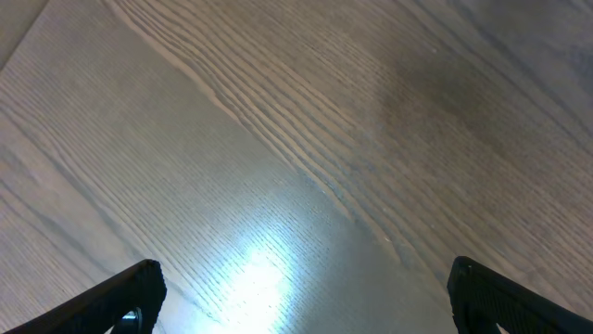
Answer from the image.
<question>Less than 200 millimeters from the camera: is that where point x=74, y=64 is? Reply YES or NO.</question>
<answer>NO</answer>
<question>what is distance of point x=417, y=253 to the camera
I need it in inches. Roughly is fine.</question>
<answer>12 inches</answer>
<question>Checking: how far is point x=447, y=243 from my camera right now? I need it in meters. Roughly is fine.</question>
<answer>0.30 meters</answer>
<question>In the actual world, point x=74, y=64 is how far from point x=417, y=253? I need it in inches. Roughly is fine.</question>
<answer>18 inches</answer>
